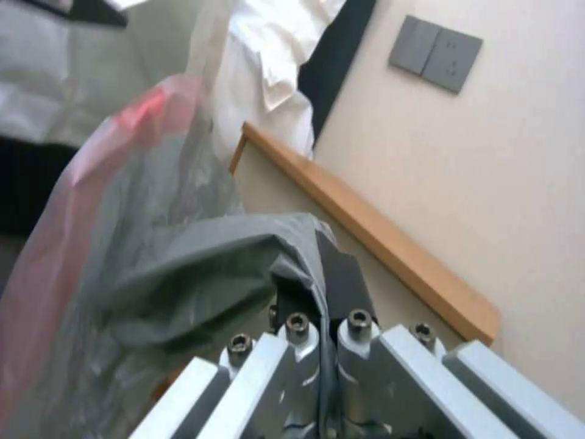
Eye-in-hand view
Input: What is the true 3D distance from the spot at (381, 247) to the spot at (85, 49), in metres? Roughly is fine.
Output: 0.35
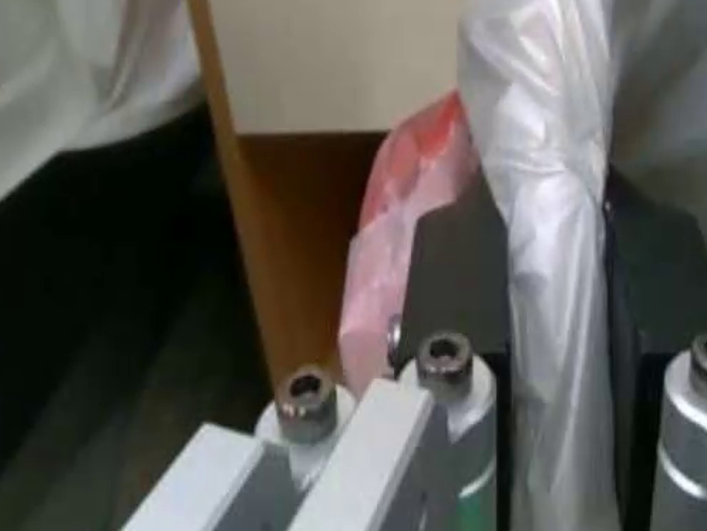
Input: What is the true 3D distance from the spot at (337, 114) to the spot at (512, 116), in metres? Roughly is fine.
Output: 0.31
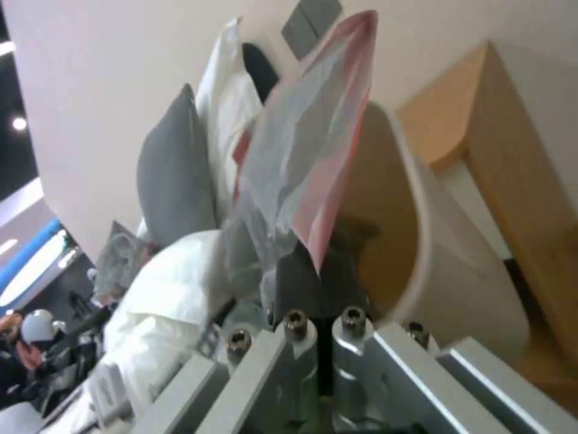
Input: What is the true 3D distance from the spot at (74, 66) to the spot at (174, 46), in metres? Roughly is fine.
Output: 0.90
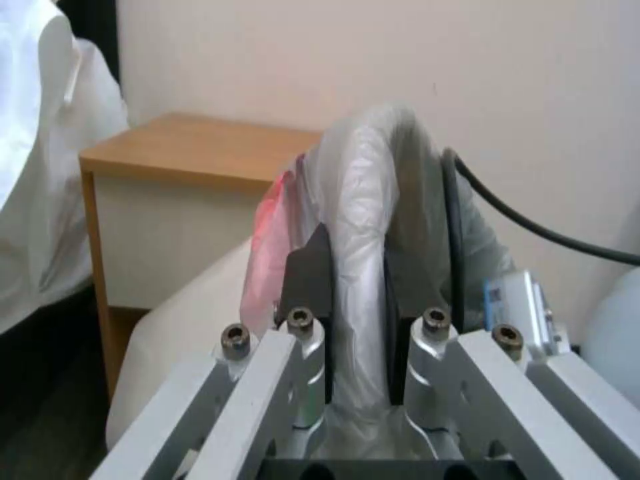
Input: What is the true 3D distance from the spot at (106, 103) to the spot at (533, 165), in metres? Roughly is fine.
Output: 0.88
